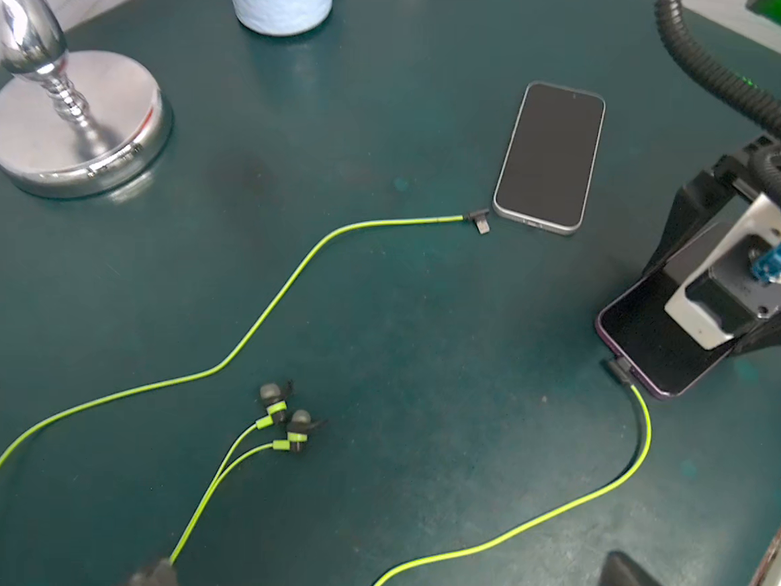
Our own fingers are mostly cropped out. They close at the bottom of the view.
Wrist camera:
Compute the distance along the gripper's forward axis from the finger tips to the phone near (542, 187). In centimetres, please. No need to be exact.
roughly 32 cm
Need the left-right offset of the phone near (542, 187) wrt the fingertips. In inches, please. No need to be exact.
5 in to the right
